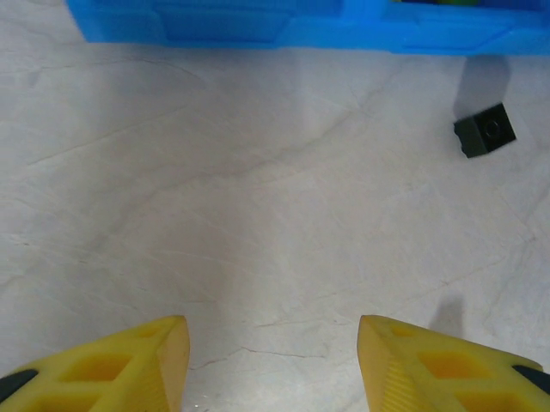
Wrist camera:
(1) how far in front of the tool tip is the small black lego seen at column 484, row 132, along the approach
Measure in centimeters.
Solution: ~18.2cm
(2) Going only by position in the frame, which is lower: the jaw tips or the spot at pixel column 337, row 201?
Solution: The jaw tips
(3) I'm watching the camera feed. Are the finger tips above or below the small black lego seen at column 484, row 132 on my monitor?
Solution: Below
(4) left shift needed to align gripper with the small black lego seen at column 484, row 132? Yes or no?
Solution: No
